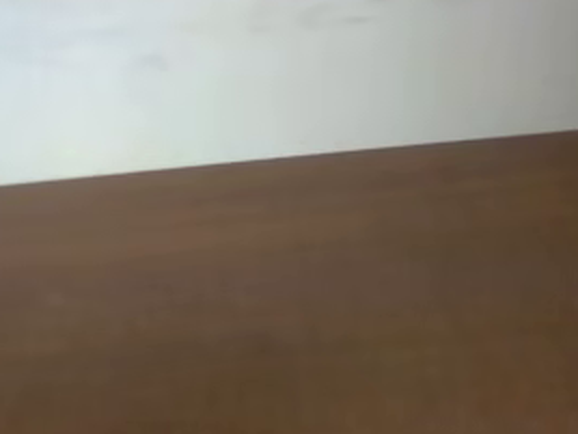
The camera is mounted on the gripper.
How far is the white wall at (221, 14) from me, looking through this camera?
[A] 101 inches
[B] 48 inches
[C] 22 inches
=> C
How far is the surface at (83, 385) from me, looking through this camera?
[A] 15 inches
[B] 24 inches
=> A
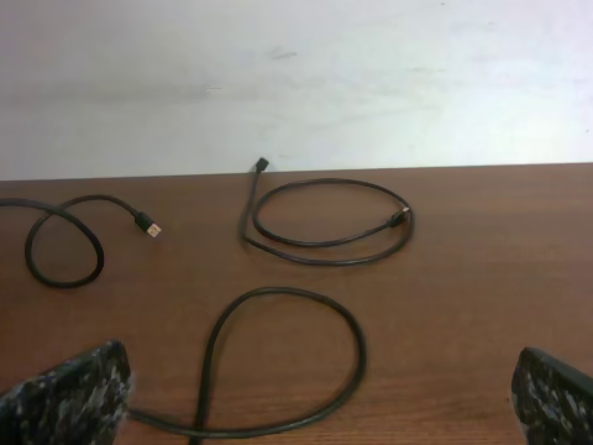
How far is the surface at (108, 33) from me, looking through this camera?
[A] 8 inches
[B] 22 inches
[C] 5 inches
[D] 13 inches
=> B
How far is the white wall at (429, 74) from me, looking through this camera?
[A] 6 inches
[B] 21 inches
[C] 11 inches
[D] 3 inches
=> B
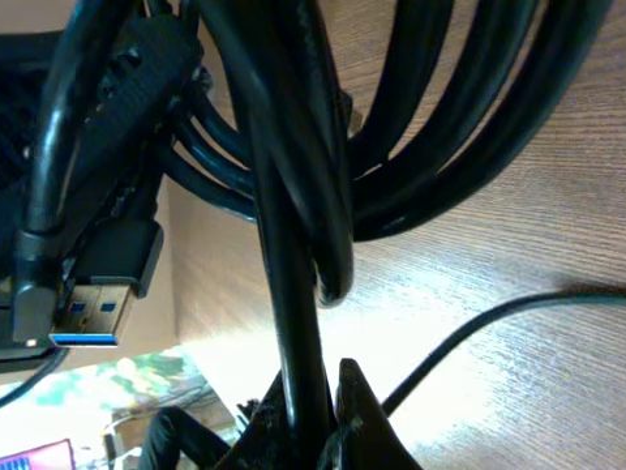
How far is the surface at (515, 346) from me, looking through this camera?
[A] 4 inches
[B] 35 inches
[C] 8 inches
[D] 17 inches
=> C
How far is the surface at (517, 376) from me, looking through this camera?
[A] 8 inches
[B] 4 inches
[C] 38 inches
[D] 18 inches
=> A
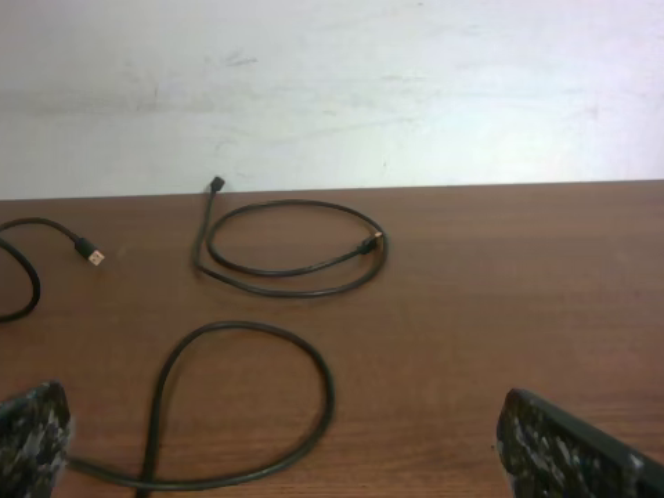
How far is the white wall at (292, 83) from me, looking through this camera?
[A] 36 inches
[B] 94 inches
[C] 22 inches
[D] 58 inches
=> C
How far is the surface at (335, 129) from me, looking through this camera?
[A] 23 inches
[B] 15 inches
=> A
